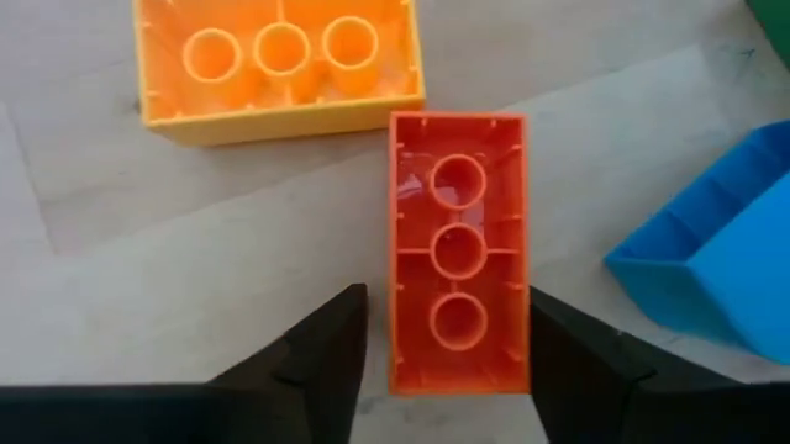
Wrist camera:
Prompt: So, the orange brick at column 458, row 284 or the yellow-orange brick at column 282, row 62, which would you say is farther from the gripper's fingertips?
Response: yellow-orange brick

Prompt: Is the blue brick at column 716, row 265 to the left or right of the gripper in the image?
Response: right

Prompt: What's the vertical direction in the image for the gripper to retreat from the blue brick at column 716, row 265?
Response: down

